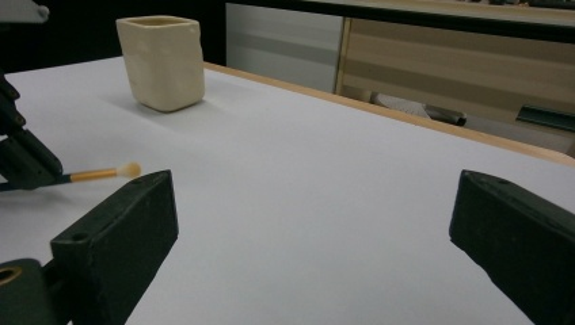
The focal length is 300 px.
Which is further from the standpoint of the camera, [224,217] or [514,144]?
[514,144]

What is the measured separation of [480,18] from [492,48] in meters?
0.327

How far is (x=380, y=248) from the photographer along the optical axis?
20.5cm

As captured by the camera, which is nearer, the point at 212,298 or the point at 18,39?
the point at 212,298

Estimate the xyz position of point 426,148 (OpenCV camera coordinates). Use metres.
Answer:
(0.162, -0.016, 0.341)

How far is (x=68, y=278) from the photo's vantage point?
0.188 feet

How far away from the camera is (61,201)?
0.230 metres

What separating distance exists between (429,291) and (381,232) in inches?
2.04

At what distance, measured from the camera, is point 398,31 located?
129.3 centimetres

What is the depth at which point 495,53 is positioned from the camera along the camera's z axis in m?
1.125

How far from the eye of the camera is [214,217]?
22.5cm

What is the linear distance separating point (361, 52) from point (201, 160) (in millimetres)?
1329

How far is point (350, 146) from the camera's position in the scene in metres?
0.333

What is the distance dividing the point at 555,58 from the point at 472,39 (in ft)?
0.891

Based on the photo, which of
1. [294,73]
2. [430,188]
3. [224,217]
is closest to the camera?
[224,217]

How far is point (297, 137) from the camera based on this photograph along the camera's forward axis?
346 millimetres

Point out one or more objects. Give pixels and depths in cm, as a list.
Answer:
- cup [163, 62]: 35.4 cm

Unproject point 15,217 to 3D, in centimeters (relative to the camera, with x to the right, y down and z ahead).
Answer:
(-19.8, 4.0, 21.4)
